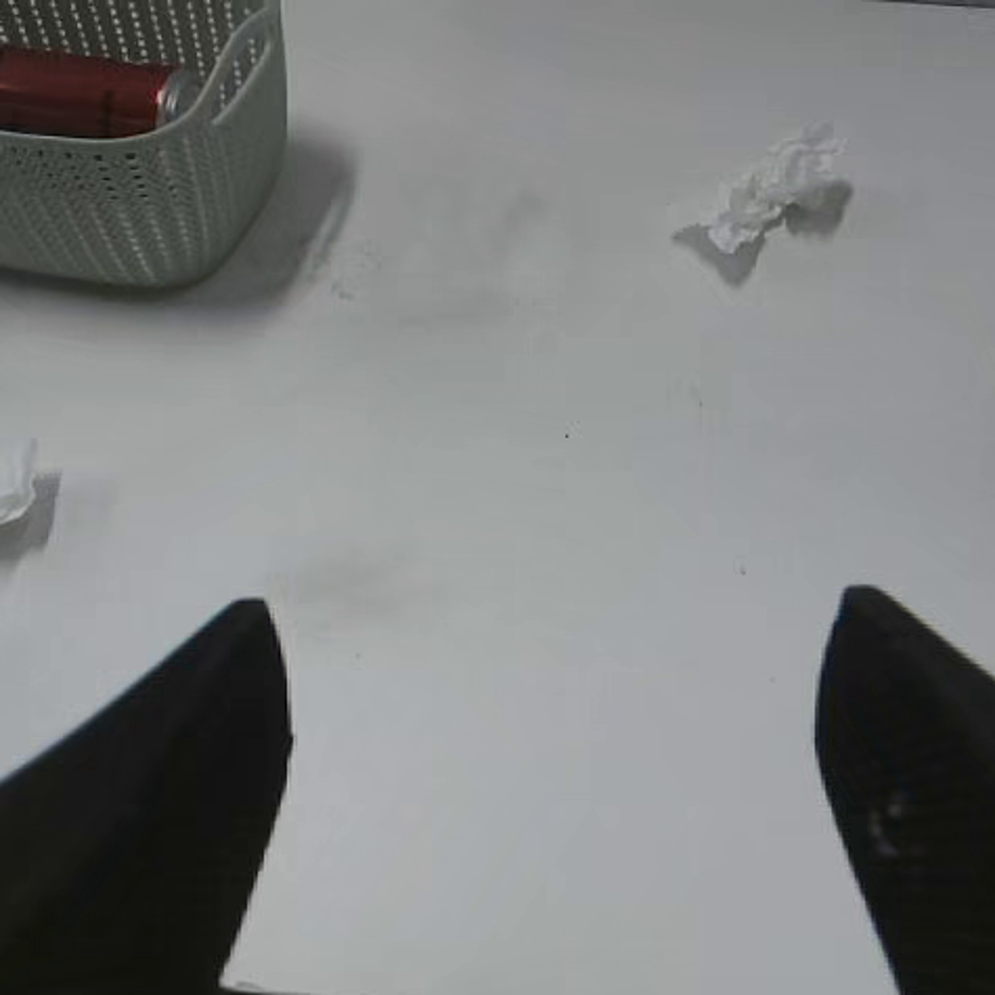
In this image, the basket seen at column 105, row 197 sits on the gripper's left.
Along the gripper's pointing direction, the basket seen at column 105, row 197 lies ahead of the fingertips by 12.4 inches.
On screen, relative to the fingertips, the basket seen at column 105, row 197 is higher.
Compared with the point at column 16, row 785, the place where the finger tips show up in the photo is higher.
